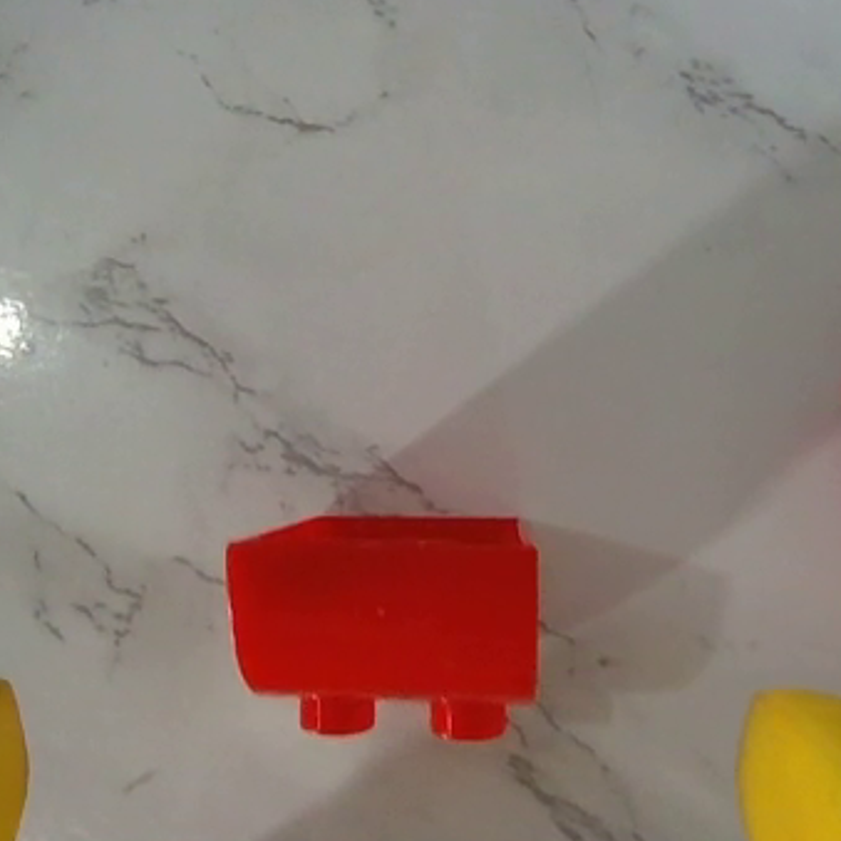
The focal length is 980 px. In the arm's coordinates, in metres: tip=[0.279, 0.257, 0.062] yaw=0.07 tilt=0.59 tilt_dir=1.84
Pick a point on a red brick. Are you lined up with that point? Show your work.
Red brick: pixel (383, 614)
Where the gripper would land: (393, 718)
Offset right in the picture ≈ -0.001 m
Offset up in the picture ≈ 0.011 m
Picture right, in the arm's axes = (cos(yaw), sin(yaw)) = (cos(0.07), sin(0.07)) = (0.998, 0.070)
Picture up, in the arm's axes = (-sin(yaw), cos(yaw)) = (-0.070, 0.998)
Move = offset right × picture right + offset up × picture up = -0.001 × (0.998, 0.070) + 0.011 × (-0.070, 0.998) = (-0.002, 0.011) m
Goal = tip + move = (0.279, 0.257) + (-0.002, 0.011) = (0.277, 0.268) m
Length of the move = √((-0.002)² + 0.011²) = 0.011 m
Lined up (within 0.02 m)? 0.011 < 0.02, so yes
